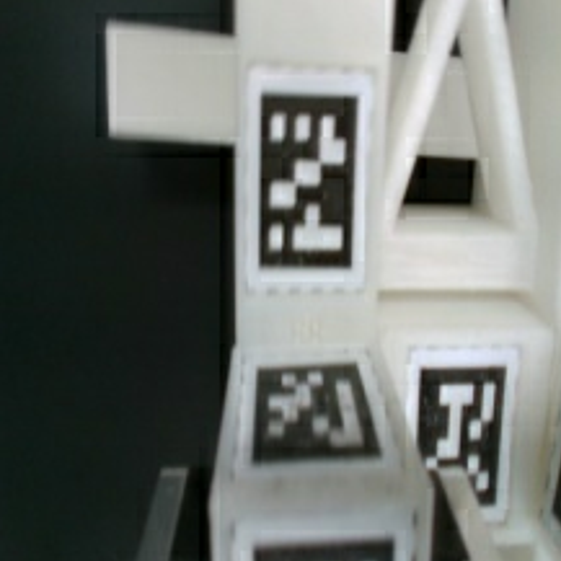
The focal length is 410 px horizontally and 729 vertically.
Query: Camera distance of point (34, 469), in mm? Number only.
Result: 193
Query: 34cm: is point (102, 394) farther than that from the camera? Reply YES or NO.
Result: NO
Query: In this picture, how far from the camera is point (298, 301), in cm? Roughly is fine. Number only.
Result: 10
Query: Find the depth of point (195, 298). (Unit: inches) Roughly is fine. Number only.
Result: 7
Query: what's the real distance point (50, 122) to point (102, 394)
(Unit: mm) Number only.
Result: 70
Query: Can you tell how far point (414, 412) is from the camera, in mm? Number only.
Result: 108
